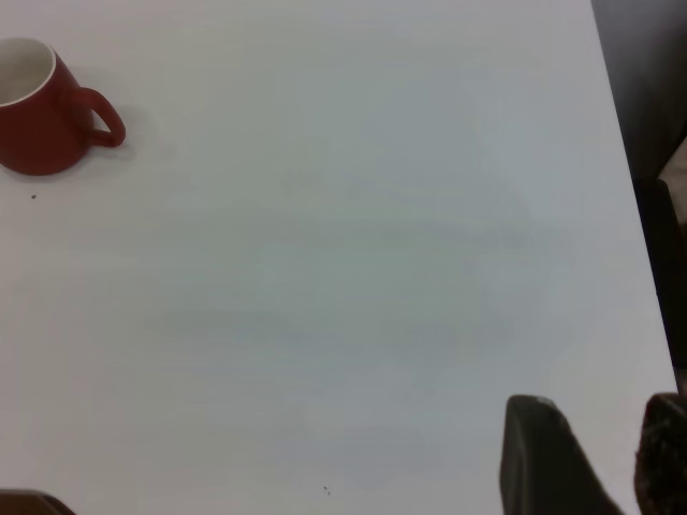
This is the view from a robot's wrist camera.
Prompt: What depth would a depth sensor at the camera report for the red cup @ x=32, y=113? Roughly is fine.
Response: Maybe 508 mm.

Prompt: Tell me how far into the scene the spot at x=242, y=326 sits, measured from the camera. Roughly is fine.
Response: The depth is 508 mm.

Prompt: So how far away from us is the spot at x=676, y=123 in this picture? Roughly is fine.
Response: Approximately 1083 mm.

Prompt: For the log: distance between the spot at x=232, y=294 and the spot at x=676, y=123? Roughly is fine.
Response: approx 890 mm

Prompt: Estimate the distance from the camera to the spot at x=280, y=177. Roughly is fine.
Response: Somewhere near 576 mm.

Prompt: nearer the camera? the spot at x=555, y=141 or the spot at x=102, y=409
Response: Should be the spot at x=102, y=409.

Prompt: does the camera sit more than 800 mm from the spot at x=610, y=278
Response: nope

